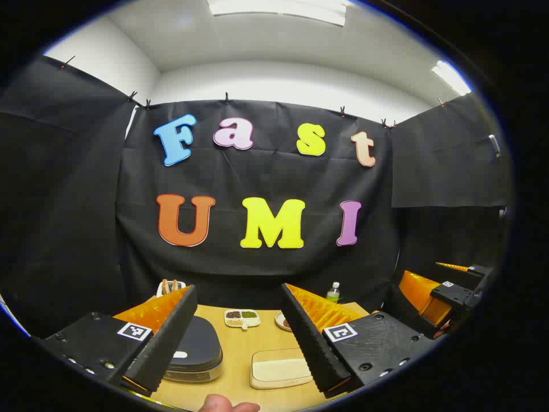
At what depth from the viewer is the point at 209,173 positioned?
0.899 meters

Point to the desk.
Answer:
(237,366)

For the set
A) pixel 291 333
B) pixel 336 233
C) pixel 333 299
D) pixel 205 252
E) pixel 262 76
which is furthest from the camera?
pixel 262 76

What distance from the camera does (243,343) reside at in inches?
18.29

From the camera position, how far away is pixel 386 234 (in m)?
0.914

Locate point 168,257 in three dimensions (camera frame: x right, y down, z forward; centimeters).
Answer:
(-53.9, 30.8, 79.2)

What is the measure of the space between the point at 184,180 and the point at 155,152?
0.282 metres

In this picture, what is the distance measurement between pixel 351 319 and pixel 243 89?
4.645 ft

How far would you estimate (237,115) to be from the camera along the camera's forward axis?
0.951m

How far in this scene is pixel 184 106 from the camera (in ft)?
2.927

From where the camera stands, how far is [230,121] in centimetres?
93.2

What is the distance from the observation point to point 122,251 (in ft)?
2.344

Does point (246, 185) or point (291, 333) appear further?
point (246, 185)

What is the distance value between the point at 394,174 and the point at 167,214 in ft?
4.366

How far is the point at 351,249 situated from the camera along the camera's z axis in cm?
94.5

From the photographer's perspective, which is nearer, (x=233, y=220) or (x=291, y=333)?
(x=291, y=333)

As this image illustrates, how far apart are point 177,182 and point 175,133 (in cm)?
35.3

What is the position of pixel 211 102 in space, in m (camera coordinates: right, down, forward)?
(-0.365, -0.745, 0.926)
